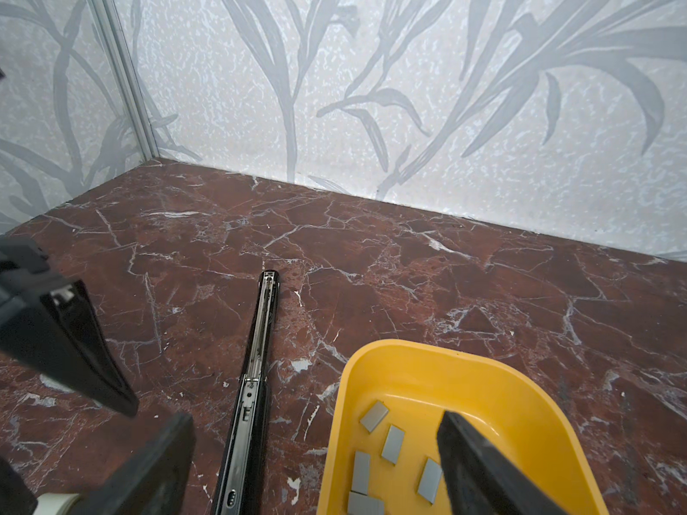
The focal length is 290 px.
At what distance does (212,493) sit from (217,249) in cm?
30.2

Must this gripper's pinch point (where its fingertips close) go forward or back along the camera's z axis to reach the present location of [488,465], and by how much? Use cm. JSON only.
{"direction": "back", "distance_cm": 2.0}

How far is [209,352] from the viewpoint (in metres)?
0.305

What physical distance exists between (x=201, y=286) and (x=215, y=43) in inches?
18.17

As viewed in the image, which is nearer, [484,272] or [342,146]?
[484,272]

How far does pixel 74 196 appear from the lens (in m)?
0.566

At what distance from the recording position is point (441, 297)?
1.322 ft

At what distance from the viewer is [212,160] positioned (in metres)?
0.684

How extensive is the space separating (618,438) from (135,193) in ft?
2.514

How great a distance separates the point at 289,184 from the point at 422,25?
337 millimetres

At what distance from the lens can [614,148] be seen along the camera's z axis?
1.600 ft

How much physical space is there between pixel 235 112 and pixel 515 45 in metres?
0.504

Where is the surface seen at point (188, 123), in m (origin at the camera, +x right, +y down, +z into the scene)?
(-0.369, -0.295, 0.650)

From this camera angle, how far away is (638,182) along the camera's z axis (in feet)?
1.654

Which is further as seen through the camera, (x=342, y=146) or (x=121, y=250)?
(x=342, y=146)

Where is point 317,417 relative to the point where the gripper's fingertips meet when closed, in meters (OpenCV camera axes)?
(-0.015, 0.089, 0.176)

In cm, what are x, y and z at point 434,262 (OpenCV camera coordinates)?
(13.3, 0.8, 45.5)

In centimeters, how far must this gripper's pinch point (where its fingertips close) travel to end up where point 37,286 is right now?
12.8

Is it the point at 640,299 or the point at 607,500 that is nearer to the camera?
the point at 607,500

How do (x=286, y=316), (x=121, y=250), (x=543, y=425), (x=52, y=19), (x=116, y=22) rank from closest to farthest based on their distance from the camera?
(x=543, y=425) < (x=286, y=316) < (x=121, y=250) < (x=52, y=19) < (x=116, y=22)

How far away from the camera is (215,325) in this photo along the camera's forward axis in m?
0.331

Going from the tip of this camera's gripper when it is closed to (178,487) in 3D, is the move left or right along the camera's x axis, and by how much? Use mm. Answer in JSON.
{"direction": "left", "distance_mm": 36}

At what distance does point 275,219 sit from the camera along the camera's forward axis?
0.510 m

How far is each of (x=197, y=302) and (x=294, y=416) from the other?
0.187 meters

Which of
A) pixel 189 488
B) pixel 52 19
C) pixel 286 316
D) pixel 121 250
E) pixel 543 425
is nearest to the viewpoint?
pixel 189 488

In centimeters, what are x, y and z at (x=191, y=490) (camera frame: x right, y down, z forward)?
(-12.0, 17.2, 21.5)

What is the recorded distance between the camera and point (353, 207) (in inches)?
21.89
